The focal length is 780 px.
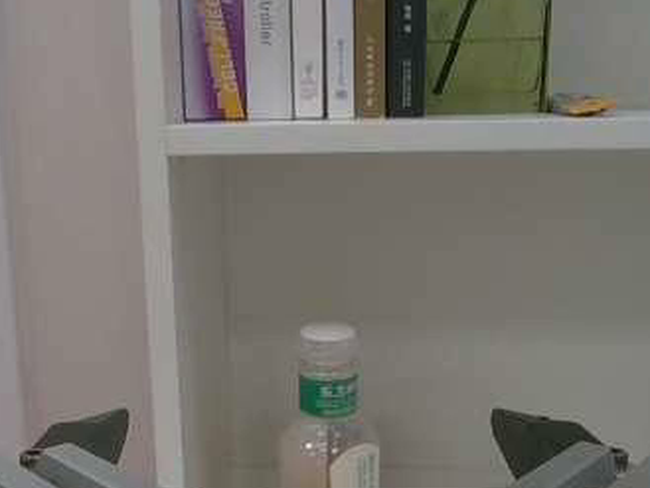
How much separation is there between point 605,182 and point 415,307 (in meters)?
0.202

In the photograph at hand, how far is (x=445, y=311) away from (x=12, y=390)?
0.430 metres

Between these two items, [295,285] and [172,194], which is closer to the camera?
[172,194]

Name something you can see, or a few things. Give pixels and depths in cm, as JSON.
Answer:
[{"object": "bottle", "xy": [326, 415], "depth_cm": 52.5}]

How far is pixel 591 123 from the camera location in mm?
465

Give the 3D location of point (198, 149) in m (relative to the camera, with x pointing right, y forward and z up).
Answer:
(-0.077, 0.467, 0.057)

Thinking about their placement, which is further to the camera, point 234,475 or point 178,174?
point 234,475

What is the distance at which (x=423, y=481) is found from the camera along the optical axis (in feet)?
2.431

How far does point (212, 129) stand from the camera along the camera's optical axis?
18.38 inches

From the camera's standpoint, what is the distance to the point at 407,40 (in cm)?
50.6

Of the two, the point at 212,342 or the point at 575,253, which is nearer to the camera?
the point at 212,342

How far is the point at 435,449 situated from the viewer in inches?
29.89

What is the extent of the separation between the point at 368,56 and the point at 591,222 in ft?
1.031

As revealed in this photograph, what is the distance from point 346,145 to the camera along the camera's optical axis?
0.471 meters

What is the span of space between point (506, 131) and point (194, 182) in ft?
0.740

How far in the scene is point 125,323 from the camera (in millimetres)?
748

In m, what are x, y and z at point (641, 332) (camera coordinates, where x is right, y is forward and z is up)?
(0.290, 0.736, -0.082)

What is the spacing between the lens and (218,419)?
0.663m
